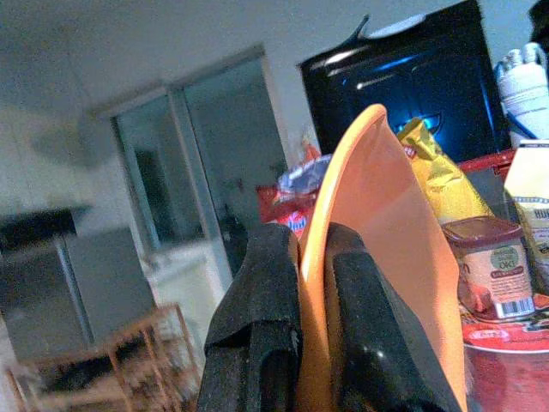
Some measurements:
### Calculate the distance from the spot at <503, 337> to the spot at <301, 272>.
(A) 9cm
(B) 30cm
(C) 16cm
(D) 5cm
B

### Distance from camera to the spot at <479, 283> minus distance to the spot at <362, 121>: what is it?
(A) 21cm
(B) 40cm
A

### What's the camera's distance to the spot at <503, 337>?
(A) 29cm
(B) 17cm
A

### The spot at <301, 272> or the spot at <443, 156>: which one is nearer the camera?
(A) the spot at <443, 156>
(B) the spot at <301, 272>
B

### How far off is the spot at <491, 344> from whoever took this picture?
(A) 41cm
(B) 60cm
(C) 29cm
C

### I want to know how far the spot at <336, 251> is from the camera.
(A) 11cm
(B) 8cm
B

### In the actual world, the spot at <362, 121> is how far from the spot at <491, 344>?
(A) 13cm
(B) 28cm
B

